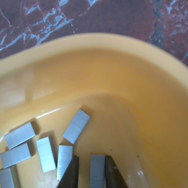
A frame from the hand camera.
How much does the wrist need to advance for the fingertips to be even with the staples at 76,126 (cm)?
1.4 cm
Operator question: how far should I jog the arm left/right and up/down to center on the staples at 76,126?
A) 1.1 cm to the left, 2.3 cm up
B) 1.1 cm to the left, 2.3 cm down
A
